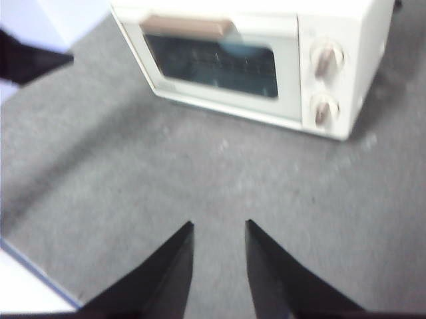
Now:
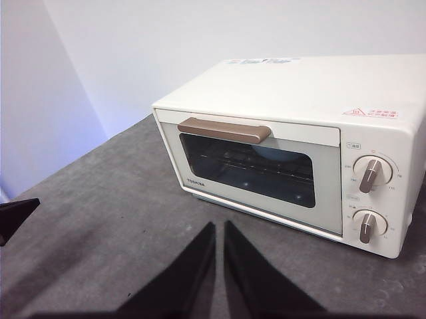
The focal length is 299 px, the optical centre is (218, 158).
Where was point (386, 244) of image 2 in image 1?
[338, 127]
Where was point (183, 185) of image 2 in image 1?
[155, 90]
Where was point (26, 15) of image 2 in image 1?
out of view
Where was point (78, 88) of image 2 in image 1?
out of view
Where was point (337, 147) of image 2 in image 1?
[295, 36]
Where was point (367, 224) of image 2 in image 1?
[321, 110]
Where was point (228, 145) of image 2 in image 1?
[194, 43]
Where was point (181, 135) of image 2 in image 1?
[145, 36]
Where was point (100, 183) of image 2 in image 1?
[71, 95]
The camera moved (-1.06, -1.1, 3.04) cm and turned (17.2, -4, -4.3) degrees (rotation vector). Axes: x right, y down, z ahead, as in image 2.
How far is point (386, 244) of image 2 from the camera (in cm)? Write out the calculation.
In image 1: (338, 127)
Lens distortion: small
Corrected for the turn = (338, 127) rotated by (-17.2, 4, 4.3) degrees = (364, 229)
Disparity in x = 364 - 386 = -22 px
Pixels from centre = 364 - 218 = 146 px
Depth = (focal length * move right - pixels from centre * move ahead) / disparity = (299 * (-1.06) - 146 * 3.04) / (-22) = (-316.94 - 443.84) / (-22) = -760.78 / (-22) = 34.6 cm
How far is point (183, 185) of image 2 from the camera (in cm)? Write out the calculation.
In image 1: (155, 90)
Lens distortion: small
Corrected for the turn = (155, 90) rotated by (-17.2, 4, 4.3) degrees = (180, 178)
Disparity in y = 178 - 185 = -7 px, too small to triangulate
Estimated depth ≈ 56.2 cm
